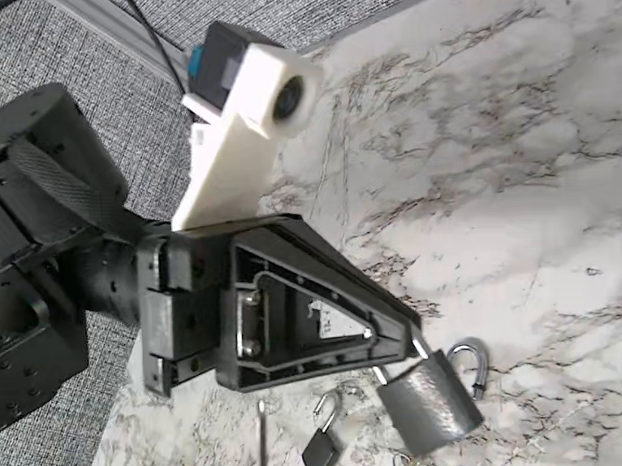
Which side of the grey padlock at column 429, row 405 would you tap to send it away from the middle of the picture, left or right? Left
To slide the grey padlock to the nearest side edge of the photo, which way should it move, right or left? Right
